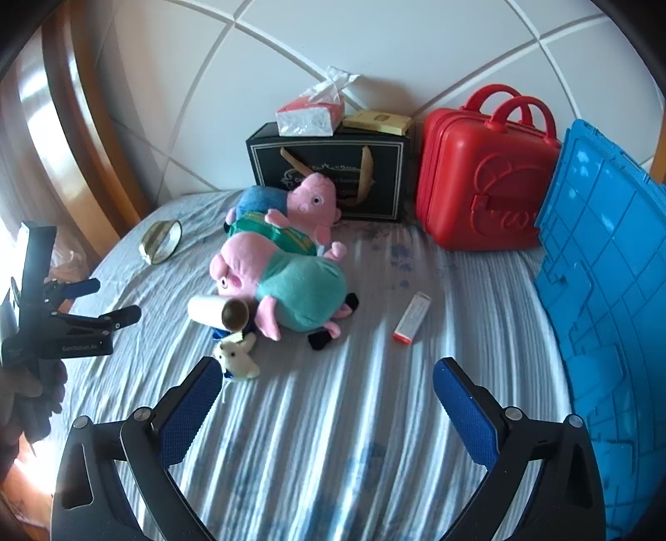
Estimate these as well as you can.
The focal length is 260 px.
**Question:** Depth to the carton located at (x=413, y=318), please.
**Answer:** Around 0.338 m

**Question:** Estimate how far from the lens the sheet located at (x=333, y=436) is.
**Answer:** Around 0.264 m

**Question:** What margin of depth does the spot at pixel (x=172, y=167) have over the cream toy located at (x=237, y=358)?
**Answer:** Around 0.294 m

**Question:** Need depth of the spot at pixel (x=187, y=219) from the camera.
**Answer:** Around 0.562 m

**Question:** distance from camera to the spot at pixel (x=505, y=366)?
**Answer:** Around 0.289 m

